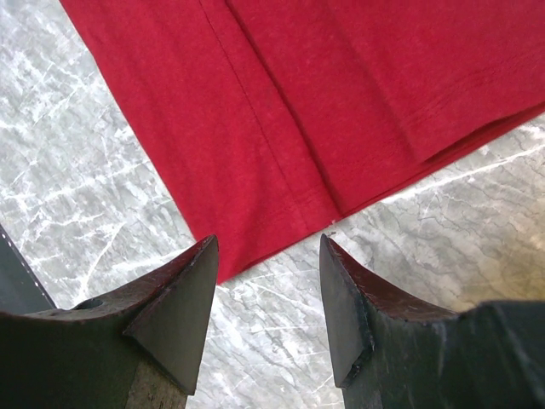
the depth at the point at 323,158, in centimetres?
roughly 20.8 cm

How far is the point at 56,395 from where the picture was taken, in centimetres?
roughly 4.9 cm

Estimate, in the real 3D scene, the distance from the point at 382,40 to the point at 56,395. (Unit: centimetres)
roughly 20.1 cm

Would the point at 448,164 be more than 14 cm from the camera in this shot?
yes

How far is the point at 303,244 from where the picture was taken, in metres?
roughly 0.227 m

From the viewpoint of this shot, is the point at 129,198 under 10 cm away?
no

